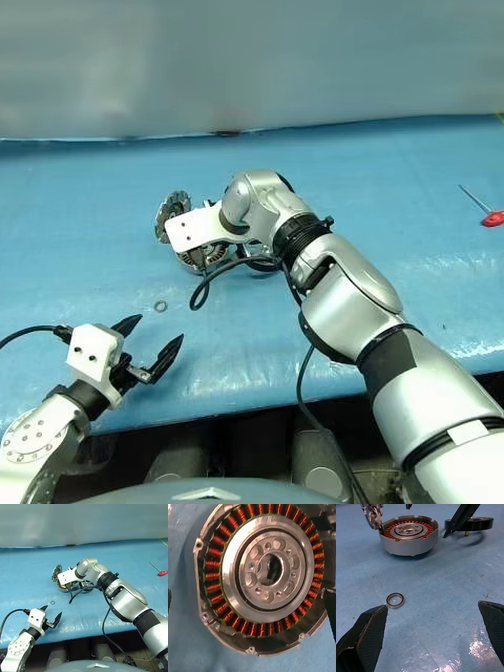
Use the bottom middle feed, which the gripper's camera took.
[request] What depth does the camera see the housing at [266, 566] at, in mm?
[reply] It's roughly 135 mm from the lens.
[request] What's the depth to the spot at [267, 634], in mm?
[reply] Around 145 mm.
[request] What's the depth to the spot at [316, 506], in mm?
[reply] Looks like 137 mm.
